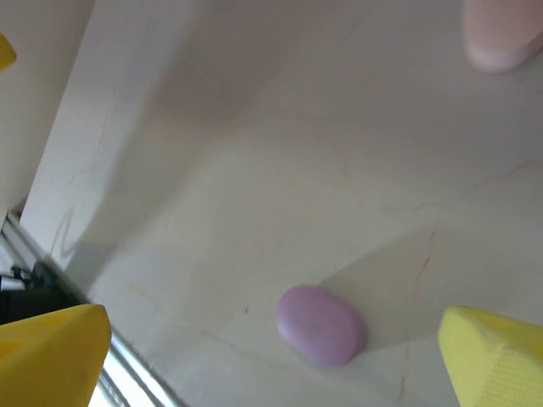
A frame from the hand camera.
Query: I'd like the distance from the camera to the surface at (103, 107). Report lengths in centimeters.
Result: It's 50.1 centimeters away.
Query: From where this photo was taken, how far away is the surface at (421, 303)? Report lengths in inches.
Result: Estimated at 7.9 inches.
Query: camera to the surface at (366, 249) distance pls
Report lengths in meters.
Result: The depth is 0.227 meters.
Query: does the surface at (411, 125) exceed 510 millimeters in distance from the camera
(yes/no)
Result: no
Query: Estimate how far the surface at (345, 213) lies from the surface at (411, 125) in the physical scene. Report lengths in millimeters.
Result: Just about 75 millimeters.
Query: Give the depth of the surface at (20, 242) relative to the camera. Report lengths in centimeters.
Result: It's roughly 58.9 centimeters from the lens.
